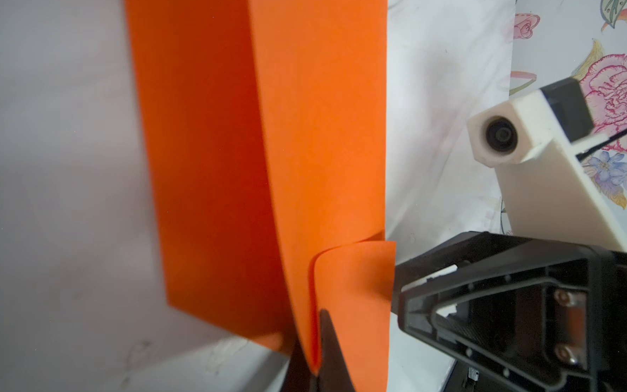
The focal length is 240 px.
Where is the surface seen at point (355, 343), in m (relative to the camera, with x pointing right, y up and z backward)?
(0.019, -0.063, -0.110)

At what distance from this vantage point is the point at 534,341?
0.103 m

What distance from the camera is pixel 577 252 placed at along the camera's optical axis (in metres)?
0.097

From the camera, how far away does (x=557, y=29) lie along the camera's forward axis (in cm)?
44.5

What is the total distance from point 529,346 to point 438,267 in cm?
4.5

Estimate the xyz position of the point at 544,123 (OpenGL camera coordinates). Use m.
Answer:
(0.112, 0.033, -0.113)

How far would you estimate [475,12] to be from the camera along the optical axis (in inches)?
9.60

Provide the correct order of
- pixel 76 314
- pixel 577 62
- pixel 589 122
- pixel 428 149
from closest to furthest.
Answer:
pixel 76 314 → pixel 589 122 → pixel 428 149 → pixel 577 62

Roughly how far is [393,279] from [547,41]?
2.057 feet

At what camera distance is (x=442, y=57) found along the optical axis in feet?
0.602

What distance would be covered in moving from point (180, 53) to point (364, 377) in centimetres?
14.5

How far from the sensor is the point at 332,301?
95 mm

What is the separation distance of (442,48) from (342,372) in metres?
0.214

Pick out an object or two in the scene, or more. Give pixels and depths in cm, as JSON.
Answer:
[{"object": "paper", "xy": [311, 130], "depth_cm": 7.9}]

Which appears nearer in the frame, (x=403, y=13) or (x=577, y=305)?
(x=577, y=305)

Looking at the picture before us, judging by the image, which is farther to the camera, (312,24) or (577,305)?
(577,305)

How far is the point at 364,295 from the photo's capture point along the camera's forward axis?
0.358ft

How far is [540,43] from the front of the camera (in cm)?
46.2
